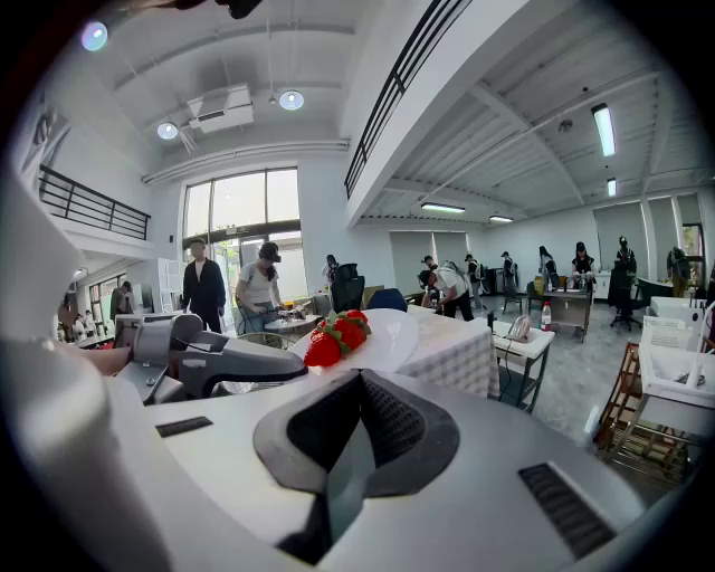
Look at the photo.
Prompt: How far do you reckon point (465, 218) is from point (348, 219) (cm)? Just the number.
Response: 361.3

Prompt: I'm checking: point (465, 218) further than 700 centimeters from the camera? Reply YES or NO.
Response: NO

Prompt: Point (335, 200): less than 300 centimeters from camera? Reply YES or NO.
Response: NO

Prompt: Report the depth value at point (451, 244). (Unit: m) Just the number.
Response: 5.253

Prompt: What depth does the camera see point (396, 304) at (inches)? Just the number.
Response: 68.8

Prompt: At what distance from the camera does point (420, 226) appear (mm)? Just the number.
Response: 4951

